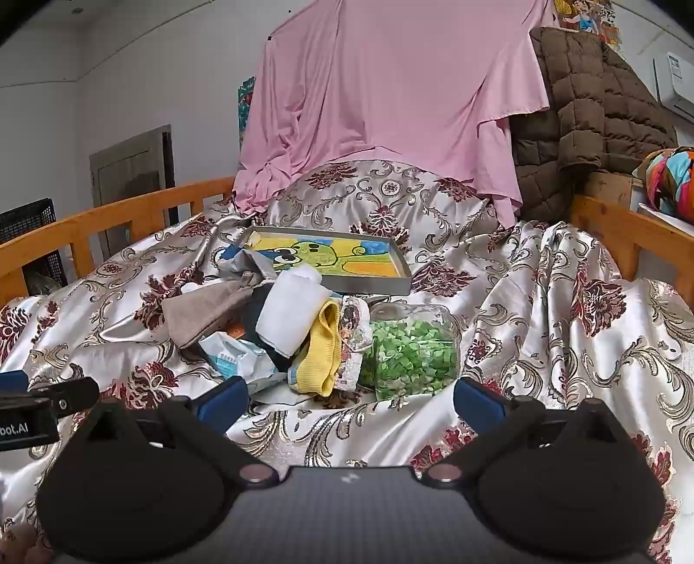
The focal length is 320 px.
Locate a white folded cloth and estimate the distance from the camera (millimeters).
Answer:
(289, 313), 326 millimeters

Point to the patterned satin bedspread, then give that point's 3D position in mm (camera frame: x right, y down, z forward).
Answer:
(542, 330), at (259, 37, 381)

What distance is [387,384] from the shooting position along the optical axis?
306mm

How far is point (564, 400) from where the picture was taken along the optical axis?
0.240m

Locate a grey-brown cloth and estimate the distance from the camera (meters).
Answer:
[204,310], 0.358 meters

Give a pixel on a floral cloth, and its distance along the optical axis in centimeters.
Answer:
[354,343], 30.7 centimeters

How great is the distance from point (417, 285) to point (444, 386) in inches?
11.32

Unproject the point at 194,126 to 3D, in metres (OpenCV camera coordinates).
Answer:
(-0.799, -0.897, 1.317)

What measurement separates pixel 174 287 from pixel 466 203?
2.270ft

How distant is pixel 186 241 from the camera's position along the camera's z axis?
59.5 cm

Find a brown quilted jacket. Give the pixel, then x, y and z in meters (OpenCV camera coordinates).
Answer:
(586,117), at (0.543, -0.427, 0.502)

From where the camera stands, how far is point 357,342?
305mm

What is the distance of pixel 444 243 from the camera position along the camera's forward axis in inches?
29.16

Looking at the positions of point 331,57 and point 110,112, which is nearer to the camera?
point 331,57

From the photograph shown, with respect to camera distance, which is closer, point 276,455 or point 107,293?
point 276,455

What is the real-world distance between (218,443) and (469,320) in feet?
1.406

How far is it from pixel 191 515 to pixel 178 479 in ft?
0.034

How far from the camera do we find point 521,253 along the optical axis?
56.2 centimetres

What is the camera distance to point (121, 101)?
52.08 inches

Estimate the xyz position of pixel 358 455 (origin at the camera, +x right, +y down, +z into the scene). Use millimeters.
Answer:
(6, 127, 247)

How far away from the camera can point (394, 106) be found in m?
1.034

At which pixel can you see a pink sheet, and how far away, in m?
(391,96), 1.023 m

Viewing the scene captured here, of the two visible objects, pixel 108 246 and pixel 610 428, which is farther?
pixel 108 246
